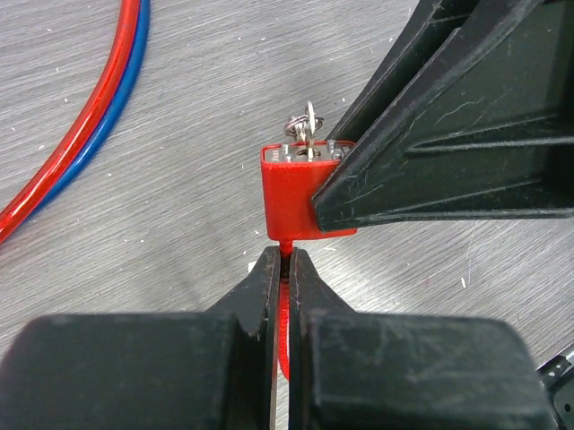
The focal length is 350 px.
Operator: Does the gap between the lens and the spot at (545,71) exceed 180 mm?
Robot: No.
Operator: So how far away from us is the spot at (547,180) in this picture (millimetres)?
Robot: 102
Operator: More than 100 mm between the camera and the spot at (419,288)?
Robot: Yes.
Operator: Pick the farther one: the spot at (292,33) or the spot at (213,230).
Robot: spot at (292,33)
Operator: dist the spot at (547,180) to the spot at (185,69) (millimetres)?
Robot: 279
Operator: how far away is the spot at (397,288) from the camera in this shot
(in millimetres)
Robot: 295
